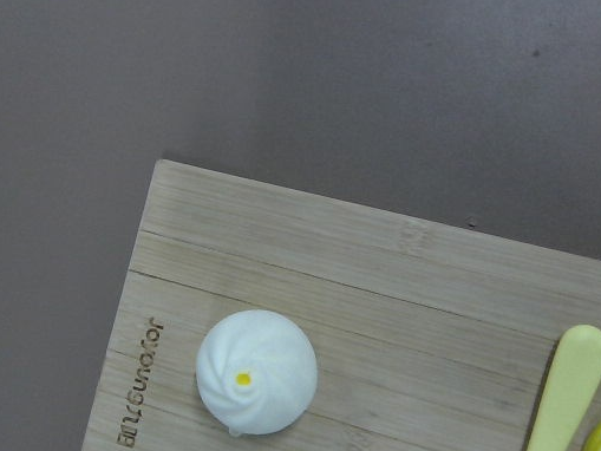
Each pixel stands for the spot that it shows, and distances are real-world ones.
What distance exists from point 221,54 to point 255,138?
5.4cm

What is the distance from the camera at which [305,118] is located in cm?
30.8

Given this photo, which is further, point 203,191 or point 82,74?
point 82,74

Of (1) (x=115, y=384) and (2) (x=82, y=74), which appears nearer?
(1) (x=115, y=384)

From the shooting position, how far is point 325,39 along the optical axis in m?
0.311

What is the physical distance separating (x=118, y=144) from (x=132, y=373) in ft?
0.437

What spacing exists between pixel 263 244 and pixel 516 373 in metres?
0.140

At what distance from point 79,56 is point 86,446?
22.8 cm

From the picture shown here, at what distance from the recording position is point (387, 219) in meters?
0.281

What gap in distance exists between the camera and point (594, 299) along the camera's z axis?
0.264 m

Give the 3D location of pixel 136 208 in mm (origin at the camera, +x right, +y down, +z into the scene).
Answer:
(-96, -10, 316)

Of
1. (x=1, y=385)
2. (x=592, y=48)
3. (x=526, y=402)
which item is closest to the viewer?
(x=526, y=402)

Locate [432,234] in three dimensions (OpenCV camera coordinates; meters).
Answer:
(0.066, 0.005, 0.277)

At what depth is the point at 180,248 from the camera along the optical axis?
0.294 m

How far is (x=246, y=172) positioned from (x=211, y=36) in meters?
0.084

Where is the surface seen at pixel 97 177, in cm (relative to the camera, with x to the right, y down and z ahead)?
(-12.1, -2.8, 32.1)

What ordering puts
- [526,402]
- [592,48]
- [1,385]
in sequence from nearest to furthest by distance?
[526,402]
[592,48]
[1,385]

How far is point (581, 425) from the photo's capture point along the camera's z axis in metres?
0.258

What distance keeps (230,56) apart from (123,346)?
17.5 cm

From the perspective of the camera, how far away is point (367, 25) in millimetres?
308

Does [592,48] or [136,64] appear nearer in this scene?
[592,48]

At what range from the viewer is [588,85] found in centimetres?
29.0

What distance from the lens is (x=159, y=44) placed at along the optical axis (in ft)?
1.060
